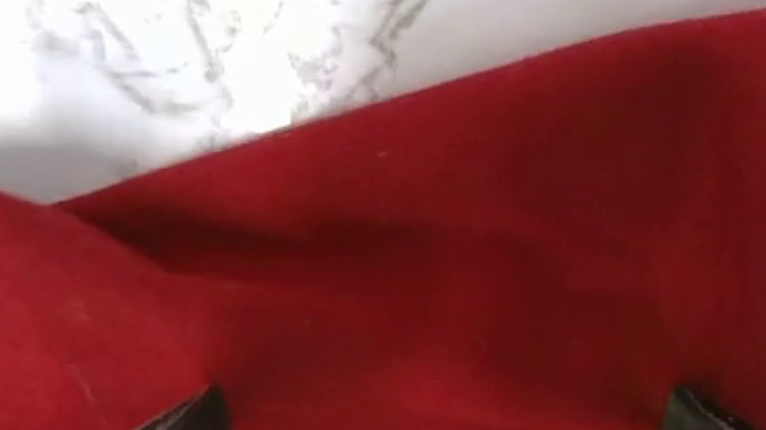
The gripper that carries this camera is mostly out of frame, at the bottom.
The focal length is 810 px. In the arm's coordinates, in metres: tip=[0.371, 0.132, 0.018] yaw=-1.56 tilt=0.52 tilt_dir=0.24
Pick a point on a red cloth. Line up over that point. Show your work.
Red cloth: pixel (449, 291)
Going straight down, the gripper lands at: (442, 416)
Error right in the image ≈ 0.001 m
Error up in the image ≈ 0.025 m
Image right, in the arm's axes = (cos(yaw), sin(yaw)) = (cos(-1.56), sin(-1.56)) = (0.011, -1.000)
Image up, in the arm's axes = (-sin(yaw), cos(yaw)) = (1.000, 0.011)
Move = error right · image right + error up · image up = 0.001 · (0.011, -1.000) + 0.025 · (1.000, 0.011) = (0.025, -0.001) m
New position = tip + move = (0.371, 0.132) + (0.025, -0.001) = (0.396, 0.131) m
Distance to move = √(0.025² + (-0.001)²) = 0.025 m
Lined up before the move (within 0.02 m)? 0.025 ≥ 0.02, so no
